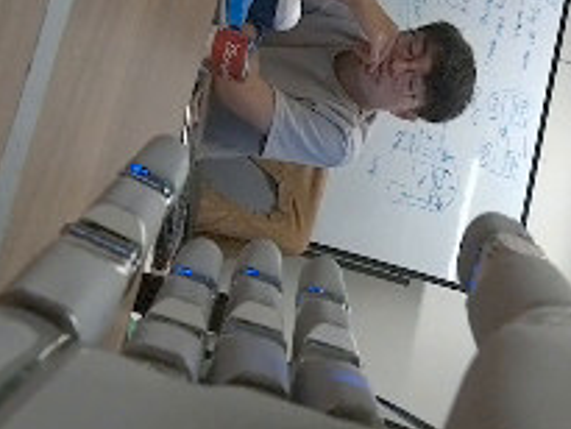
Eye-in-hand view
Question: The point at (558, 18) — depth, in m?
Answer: It's 2.11 meters away.

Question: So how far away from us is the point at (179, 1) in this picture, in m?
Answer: The camera is 0.43 meters from the point at (179, 1).

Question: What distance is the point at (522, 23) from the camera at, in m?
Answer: Maybe 2.10 meters.

